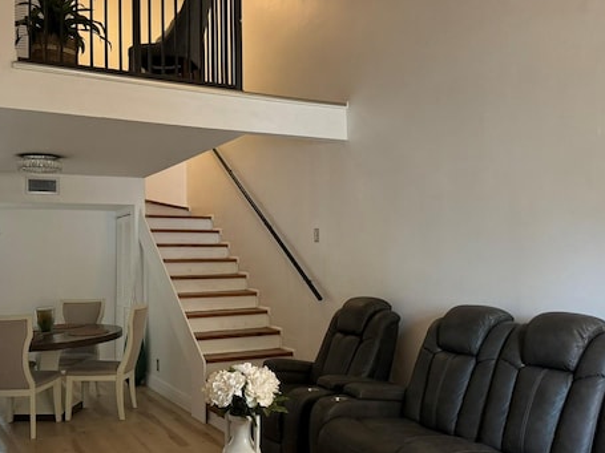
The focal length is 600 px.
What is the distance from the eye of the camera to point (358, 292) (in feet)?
15.3

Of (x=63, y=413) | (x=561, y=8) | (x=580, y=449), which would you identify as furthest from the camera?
(x=63, y=413)

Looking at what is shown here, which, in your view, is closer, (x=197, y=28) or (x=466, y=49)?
(x=466, y=49)

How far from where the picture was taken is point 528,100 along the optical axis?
135 inches

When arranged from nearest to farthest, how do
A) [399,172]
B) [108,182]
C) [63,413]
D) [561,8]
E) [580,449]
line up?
[580,449] < [561,8] < [399,172] < [63,413] < [108,182]

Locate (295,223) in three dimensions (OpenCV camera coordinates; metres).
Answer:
(-0.06, -0.02, 5.48)

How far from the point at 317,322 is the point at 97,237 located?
11.3 feet

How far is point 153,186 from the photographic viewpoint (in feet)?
27.6

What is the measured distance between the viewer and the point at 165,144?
4544 mm

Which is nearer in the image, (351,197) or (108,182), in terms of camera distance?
(351,197)

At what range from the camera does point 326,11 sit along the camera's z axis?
5.20m

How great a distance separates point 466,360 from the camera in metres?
3.33

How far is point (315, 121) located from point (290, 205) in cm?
111

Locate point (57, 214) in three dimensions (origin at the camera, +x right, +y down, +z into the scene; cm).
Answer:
(-294, -14, 704)

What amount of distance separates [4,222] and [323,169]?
4060 mm

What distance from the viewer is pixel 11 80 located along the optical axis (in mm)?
3299

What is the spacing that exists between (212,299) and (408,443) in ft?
10.7

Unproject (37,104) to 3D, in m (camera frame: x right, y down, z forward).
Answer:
(-1.53, -0.71, 3.38)

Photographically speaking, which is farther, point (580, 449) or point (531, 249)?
point (531, 249)

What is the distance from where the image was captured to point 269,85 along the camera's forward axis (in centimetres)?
614

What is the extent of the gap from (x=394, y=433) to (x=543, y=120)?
1842 millimetres

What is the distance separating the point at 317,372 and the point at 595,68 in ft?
8.28

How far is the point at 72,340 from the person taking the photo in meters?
4.99
